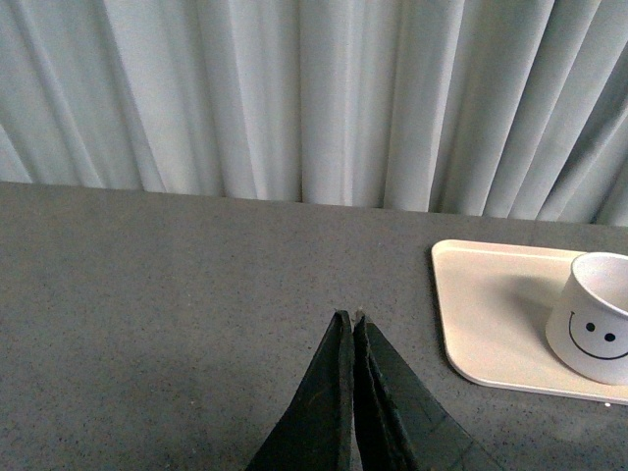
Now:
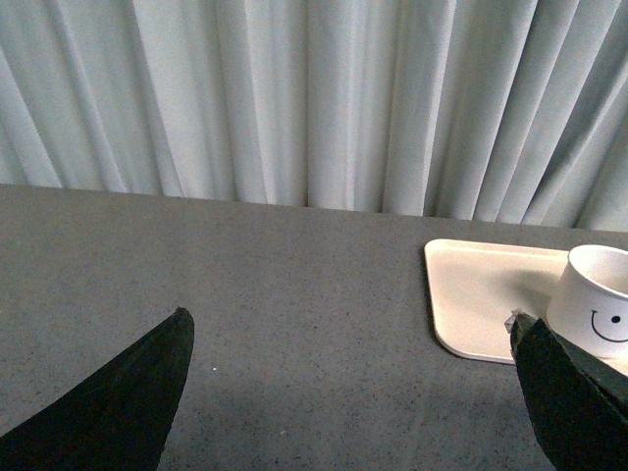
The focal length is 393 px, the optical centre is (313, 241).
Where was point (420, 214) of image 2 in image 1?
[425, 209]
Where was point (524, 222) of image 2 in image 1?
[540, 218]
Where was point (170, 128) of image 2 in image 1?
[146, 117]
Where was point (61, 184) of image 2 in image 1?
[31, 179]
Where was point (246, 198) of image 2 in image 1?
[235, 193]
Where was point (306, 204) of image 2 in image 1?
[300, 199]
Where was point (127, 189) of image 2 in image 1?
[103, 184]
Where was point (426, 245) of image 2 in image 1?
[433, 248]
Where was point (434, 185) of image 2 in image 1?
[440, 178]
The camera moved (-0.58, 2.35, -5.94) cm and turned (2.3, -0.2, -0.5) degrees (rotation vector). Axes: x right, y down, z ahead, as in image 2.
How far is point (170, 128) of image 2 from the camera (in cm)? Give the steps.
Match in image 1: (146, 117)
Lens distortion: small
With the camera's turn undone = (146, 117) rotated by (-2.3, 0.2, 0.5) degrees = (151, 133)
Parallax in x = 151 - 170 = -19 px
Pixels from centre = 151 - 313 = -162 px
Depth = (focal length * move right - pixels from centre * move ahead) / parallax = (393 * (-0.58) - (-162) * (-5.94)) / (-19) = (-227.94 - 962.28) / (-19) = -1190.22 / (-19) = 62.6 cm
